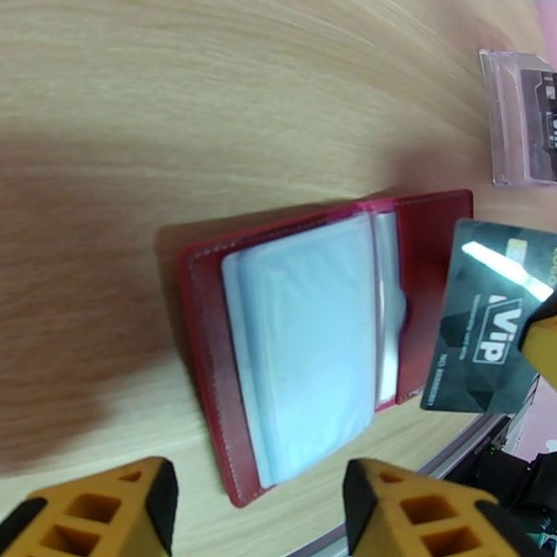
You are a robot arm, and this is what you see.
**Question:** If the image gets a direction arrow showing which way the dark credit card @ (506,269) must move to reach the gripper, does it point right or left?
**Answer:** left

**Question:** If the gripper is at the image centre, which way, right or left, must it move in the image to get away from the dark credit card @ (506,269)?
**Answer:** left

